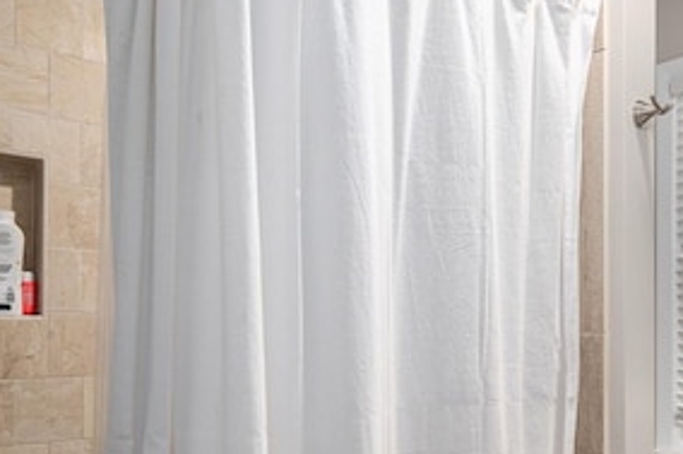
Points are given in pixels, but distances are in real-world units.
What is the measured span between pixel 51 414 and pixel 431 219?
44.4 inches

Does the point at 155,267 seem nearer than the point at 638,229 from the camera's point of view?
Yes

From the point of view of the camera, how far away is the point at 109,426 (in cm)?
79

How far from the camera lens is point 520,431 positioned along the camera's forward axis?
47.9 inches

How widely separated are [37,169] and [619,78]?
4.64 ft

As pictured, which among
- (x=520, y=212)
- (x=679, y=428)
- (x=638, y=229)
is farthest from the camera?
(x=679, y=428)

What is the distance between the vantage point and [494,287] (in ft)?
3.90

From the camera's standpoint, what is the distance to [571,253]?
4.55 ft

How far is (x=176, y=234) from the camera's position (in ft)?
2.79

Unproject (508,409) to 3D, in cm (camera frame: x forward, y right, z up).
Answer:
(121, 31, -35)

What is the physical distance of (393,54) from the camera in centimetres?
114

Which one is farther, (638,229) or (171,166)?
(638,229)

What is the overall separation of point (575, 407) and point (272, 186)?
2.79ft

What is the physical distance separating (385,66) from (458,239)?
305 millimetres

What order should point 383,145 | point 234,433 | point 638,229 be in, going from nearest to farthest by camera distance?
point 234,433, point 383,145, point 638,229

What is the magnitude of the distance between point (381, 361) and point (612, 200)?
0.79 m

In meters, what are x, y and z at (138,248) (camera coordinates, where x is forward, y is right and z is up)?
(0.83, -0.25, -0.03)

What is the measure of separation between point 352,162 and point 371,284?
18 centimetres

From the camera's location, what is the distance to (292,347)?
897 mm

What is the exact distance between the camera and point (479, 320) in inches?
45.4

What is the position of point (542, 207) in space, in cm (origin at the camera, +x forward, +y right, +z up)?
(133, 40, 3)

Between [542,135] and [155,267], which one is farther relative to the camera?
[542,135]

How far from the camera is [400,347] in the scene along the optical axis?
1.08 metres
